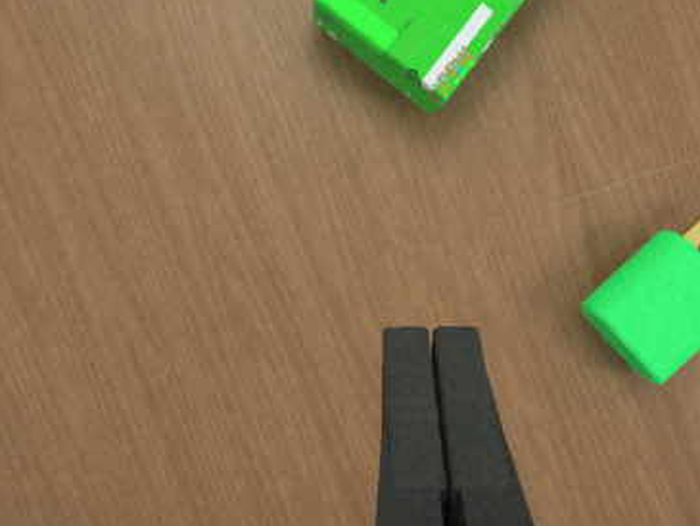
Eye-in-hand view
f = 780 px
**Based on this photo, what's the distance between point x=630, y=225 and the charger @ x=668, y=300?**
~3.5 cm.

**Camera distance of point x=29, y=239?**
~28.5 cm.

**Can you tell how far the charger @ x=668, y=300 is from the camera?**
~27.3 cm.

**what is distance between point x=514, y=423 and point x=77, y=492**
~16.7 cm.

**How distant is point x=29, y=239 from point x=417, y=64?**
~15.4 cm.

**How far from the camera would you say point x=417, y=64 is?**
~25.4 cm.

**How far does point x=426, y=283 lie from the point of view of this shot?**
~29.2 cm.

